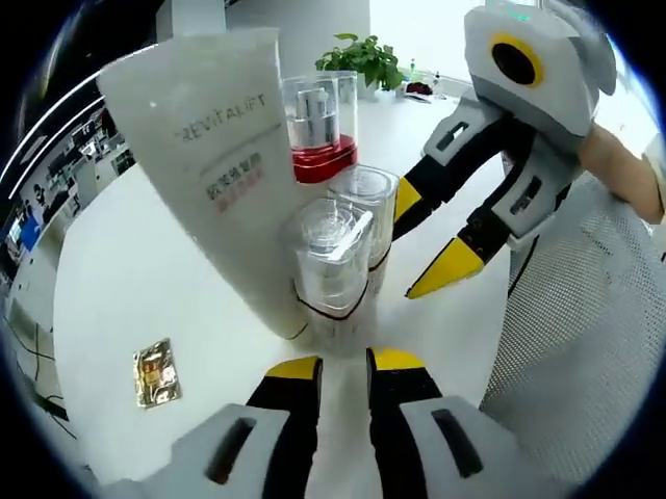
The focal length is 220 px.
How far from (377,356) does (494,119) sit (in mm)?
145

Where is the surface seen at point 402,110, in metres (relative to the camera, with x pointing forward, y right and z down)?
(0.660, 0.232, -0.501)

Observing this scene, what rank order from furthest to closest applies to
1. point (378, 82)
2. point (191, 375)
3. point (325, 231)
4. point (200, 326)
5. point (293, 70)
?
point (293, 70) > point (378, 82) > point (200, 326) > point (191, 375) > point (325, 231)

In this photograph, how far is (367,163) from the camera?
0.352 meters

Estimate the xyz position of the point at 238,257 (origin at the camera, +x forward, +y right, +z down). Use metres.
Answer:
(0.070, -0.034, 0.003)

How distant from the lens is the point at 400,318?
0.174 metres

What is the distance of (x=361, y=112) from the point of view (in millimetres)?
609

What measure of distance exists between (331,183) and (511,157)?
11.8 centimetres

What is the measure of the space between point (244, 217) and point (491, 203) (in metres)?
0.111

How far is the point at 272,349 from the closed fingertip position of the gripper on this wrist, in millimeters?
68

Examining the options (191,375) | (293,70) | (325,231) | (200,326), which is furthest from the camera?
(293,70)

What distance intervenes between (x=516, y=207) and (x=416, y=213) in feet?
0.199

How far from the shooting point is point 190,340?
6.22 inches

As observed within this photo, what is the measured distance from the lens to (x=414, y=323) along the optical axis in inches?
6.66

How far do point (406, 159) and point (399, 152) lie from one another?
0.034m

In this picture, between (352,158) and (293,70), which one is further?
(293,70)

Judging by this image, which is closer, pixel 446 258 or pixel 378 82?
pixel 446 258

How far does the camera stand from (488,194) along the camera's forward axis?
29.5 cm

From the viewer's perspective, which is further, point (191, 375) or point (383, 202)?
point (191, 375)

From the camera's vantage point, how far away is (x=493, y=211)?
0.089 meters

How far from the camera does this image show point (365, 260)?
86 millimetres

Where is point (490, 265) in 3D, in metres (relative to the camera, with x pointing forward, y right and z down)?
(0.203, 0.171, 0.019)

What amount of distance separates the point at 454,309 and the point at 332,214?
159mm

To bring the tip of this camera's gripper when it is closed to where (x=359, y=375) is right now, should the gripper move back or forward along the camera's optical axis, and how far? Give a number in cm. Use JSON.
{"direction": "forward", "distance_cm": 2.0}

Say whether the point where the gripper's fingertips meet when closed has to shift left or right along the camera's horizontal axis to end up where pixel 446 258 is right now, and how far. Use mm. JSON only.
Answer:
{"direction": "right", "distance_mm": 58}

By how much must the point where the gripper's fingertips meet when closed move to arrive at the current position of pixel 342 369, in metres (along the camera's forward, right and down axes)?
(0.024, 0.006, 0.040)

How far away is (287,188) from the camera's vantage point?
0.258ft
